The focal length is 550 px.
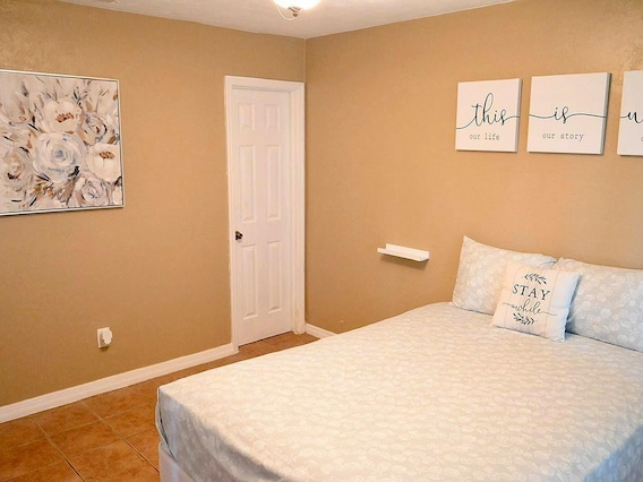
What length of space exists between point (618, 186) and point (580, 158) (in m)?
0.24

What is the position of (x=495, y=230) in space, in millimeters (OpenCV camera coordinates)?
(1050, -65, 3280)

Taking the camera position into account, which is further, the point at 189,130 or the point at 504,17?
the point at 189,130

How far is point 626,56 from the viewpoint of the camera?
2656mm

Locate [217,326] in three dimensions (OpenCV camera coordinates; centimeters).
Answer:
(-78, 65, 414)

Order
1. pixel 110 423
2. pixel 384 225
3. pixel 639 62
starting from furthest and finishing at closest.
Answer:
pixel 384 225, pixel 110 423, pixel 639 62

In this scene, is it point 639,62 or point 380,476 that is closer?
point 380,476

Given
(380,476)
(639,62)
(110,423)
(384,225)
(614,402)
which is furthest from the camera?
(384,225)

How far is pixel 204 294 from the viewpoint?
4.02 metres

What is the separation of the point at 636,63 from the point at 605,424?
1.74 metres

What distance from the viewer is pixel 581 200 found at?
2900 mm

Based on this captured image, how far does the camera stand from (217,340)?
163 inches

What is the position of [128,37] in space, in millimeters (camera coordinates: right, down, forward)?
(-1200, -1263, 3410)

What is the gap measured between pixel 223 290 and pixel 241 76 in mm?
1580

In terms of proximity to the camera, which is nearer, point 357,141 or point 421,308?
point 421,308

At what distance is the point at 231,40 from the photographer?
3873 mm

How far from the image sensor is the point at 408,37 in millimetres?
3582

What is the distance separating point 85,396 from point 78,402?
61 millimetres

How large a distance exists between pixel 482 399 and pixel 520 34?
2049 mm

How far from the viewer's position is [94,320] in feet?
11.5

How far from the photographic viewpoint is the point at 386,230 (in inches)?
154

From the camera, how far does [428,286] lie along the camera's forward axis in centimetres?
369

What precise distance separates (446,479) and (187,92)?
299 cm
